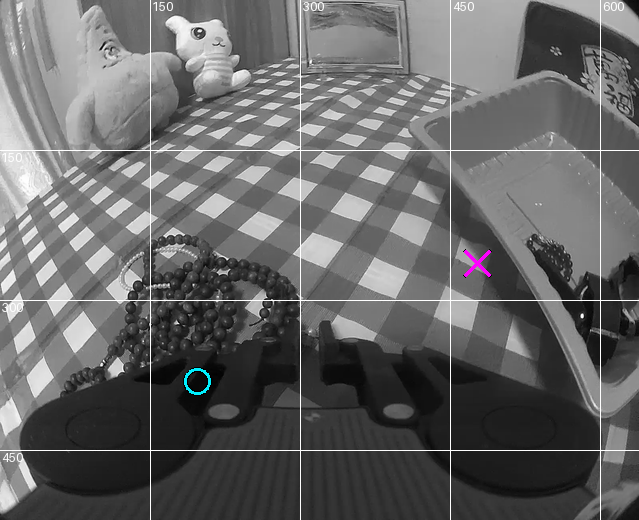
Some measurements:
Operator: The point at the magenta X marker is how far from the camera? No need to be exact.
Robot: about 20 cm
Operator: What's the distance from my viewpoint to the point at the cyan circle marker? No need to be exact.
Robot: about 7 cm
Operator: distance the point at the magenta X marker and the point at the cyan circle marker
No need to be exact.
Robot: about 20 cm
